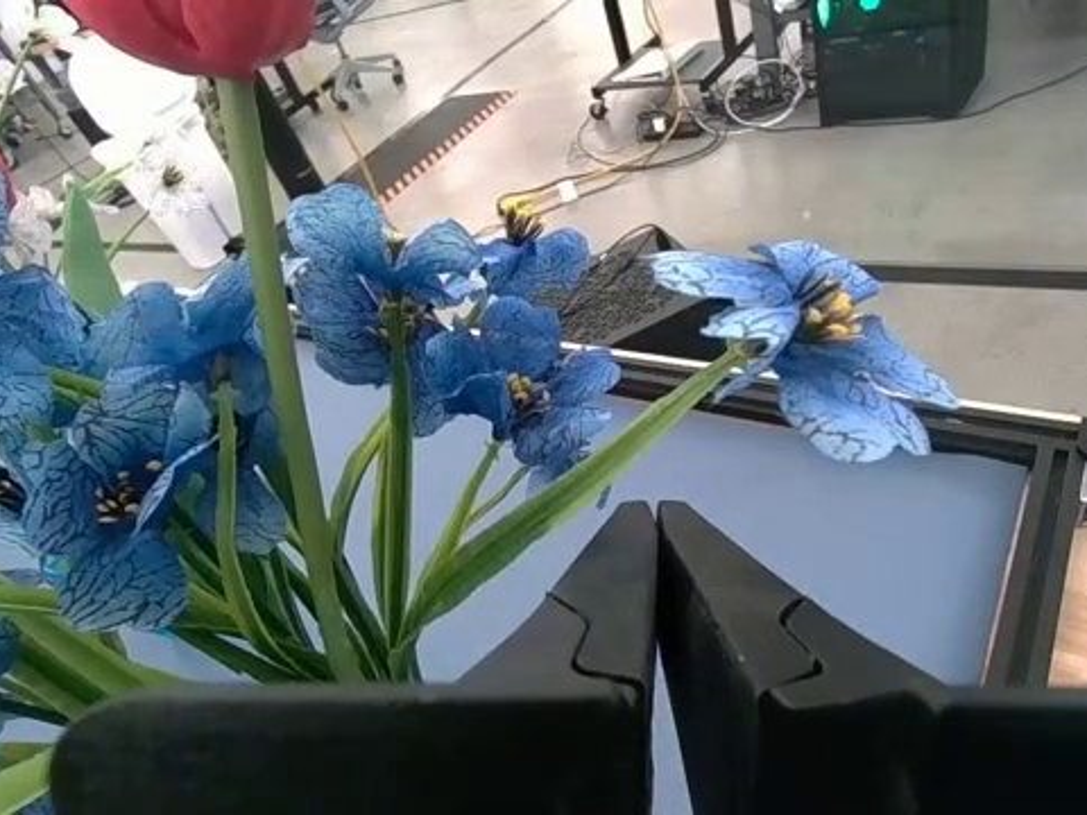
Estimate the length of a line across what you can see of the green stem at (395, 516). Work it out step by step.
Physical span ≈ 6.0 cm
Edge pixels: (395, 304), (395, 639)
Span in pixels = 639 - 304 = 335 px
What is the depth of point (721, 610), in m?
0.071
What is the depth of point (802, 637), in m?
0.065
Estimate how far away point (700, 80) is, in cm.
289.7
